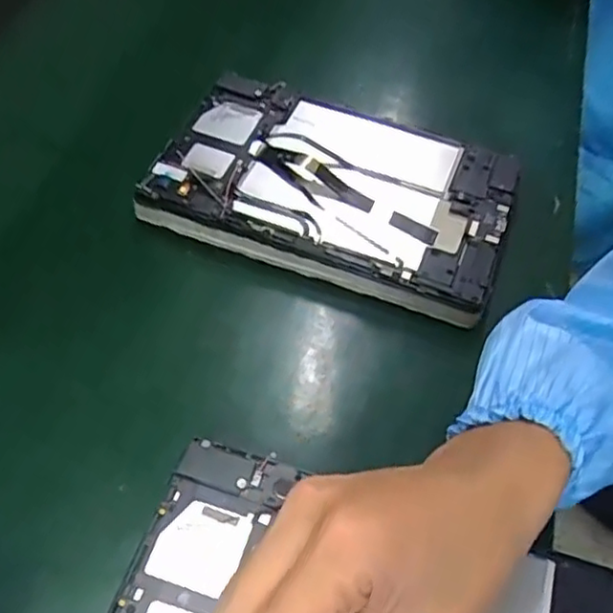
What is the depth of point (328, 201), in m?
0.456
